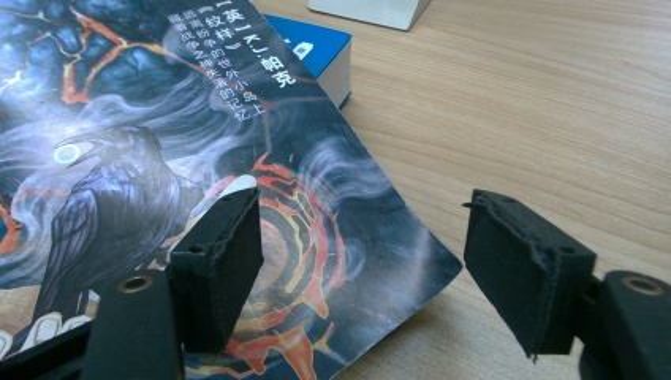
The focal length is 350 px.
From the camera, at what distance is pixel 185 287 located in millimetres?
64

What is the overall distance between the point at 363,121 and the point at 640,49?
16.8cm

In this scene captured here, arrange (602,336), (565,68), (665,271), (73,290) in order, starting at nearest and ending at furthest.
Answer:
(602,336)
(73,290)
(665,271)
(565,68)

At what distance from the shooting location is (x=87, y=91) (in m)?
0.13

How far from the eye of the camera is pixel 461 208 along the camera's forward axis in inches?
6.10

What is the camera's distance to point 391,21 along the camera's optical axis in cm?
23.7

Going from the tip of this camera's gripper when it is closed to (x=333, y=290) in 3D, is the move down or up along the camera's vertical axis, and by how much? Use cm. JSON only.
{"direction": "down", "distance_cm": 2.2}

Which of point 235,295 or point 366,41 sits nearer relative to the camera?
point 235,295

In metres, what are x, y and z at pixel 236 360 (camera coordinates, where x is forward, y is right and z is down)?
(0.087, -0.025, 0.044)

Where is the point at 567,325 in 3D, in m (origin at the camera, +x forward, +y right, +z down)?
(0.066, 0.045, 0.026)

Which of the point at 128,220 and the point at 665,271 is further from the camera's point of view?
the point at 665,271

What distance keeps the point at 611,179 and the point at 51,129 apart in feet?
0.73

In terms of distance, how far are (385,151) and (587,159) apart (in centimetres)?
9.6

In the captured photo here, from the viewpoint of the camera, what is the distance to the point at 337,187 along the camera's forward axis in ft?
0.35

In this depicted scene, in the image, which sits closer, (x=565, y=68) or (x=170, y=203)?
(x=170, y=203)

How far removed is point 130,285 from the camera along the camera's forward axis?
0.202 ft

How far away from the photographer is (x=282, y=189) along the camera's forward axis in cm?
10.6

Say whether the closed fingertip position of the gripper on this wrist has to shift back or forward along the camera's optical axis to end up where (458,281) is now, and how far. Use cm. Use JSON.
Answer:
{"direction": "forward", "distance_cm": 2.6}

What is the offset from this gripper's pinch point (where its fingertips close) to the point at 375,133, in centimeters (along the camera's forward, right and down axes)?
(7.2, 1.3, -3.6)

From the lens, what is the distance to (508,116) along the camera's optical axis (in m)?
0.18

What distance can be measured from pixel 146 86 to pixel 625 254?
0.20 m

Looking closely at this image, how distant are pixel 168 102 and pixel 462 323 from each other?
0.14 m

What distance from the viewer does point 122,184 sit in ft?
0.34

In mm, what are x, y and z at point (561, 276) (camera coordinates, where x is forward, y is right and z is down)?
(63, 42, 16)

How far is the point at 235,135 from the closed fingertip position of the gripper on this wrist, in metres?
0.05

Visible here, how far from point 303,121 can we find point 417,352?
93 mm

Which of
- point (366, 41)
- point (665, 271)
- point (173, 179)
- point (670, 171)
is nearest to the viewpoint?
point (173, 179)
